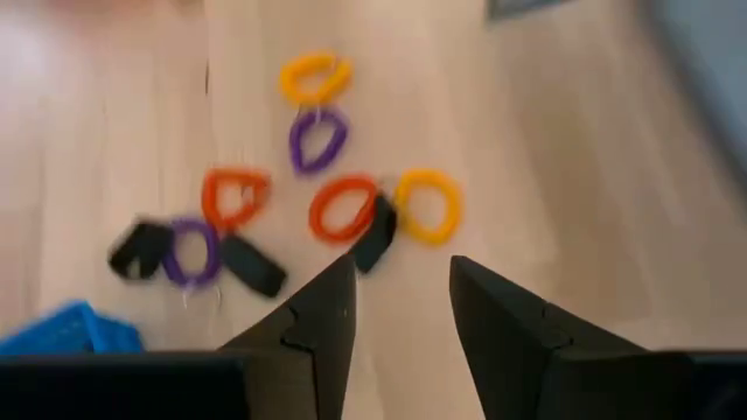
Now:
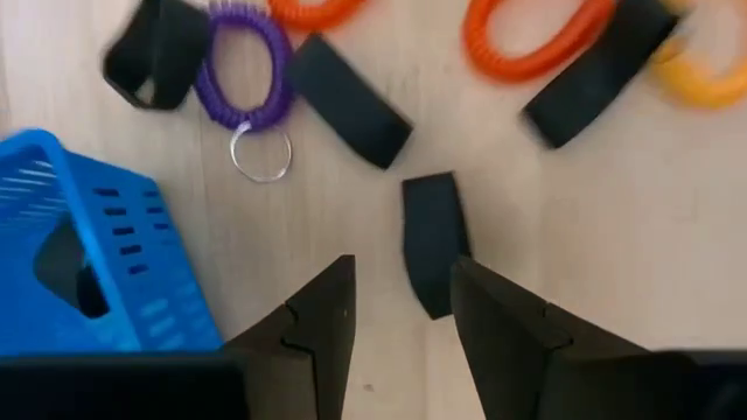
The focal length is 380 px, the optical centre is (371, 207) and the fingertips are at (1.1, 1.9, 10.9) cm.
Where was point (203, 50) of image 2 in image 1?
[168, 245]
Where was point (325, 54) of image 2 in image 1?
[237, 239]
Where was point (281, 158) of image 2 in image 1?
[214, 300]
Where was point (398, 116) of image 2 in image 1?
[278, 268]
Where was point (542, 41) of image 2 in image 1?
[350, 220]
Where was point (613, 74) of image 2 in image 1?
[385, 234]
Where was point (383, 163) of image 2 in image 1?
[272, 294]
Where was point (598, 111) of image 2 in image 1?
[379, 253]
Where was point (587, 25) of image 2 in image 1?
[368, 211]
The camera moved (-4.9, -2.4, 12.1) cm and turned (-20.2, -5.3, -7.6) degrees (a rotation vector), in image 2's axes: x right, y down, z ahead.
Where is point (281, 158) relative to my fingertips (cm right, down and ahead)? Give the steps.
Match in image 1: (214, 300)
Lens distortion: small
With the camera's turn undone = (214, 300) rotated by (20.2, 5.3, 7.6) degrees = (254, 145)
Shift in x = 254 - 281 = -27 px
Pixels from centre = 254 - 371 = -117 px
Depth = (focal length × move right - pixels from centre × move ahead) / shift = (380 × (-4.9) - (-117) × 12.1) / (-27) = (-1862 - (-1415.7)) / (-27) = -446.3 / (-27) = 16.5 cm
Right of the camera = (x - centre x) × depth / focal length = (281 - 371) × 16.5 / 380 = -3.9 cm
Down from the camera = (y - centre y) × depth / focal length = (158 - 207) × 16.5 / 380 = -2.1 cm
Offset = (right, down, depth) - fingertips = (-3.9, -2.1, 16.5) - (1.1, 1.9, 10.9) = (-5.0, -4.0, 5.6) cm
If I closed now, would that point be between the fingertips? no
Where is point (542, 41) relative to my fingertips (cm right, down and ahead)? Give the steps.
Match in image 1: (350, 220)
Lens distortion: small
With the camera's turn undone = (350, 220) rotated by (20.2, 5.3, 7.6) degrees = (393, 81)
Shift in x = 393 - 542 = -149 px
Pixels from centre = 393 - 371 = 22 px
Depth = (focal length × move right - pixels from centre × move ahead) / shift = (380 × (-4.9) - 22 × 12.1) / (-149) = (-1862 - 266.2) / (-149) = -2128.2 / (-149) = 14.3 cm
Right of the camera = (x - centre x) × depth / focal length = (542 - 371) × 14.3 / 380 = 6.4 cm
Down from the camera = (y - centre y) × depth / focal length = (41 - 207) × 14.3 / 380 = -6.2 cm
Offset = (right, down, depth) - fingertips = (6.4, -6.2, 14.3) - (1.1, 1.9, 10.9) = (5.3, -8.1, 3.4) cm
If I closed now, would that point be between the fingertips? no
